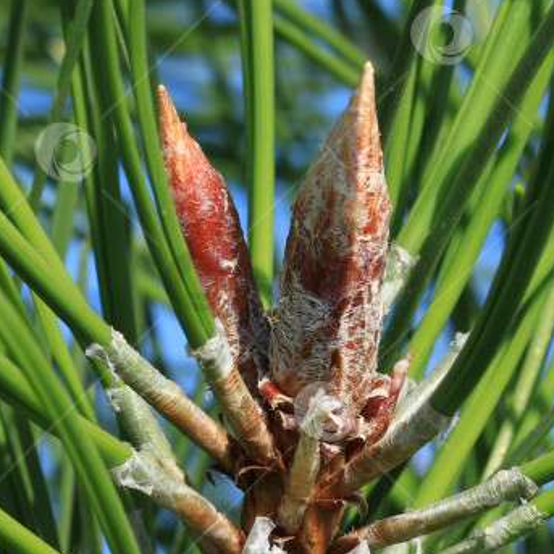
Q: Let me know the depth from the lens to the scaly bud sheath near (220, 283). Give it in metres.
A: 0.104 metres or so.
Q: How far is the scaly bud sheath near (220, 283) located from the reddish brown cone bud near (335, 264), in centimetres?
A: It comes to 0.8 centimetres.
